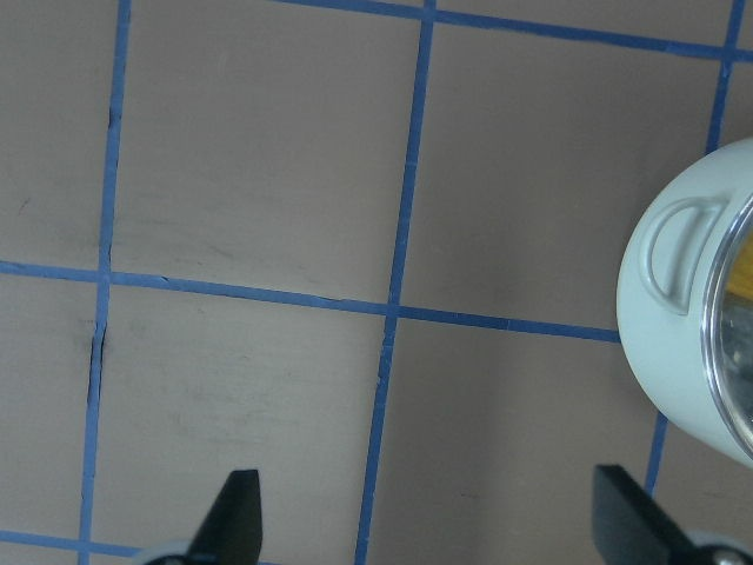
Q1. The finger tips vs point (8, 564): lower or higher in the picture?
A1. Higher

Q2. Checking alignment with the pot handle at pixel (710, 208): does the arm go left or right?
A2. Right

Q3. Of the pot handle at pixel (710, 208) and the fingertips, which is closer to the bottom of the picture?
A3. The fingertips

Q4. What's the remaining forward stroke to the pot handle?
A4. About 0.188 m

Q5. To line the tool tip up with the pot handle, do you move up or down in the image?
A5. Up

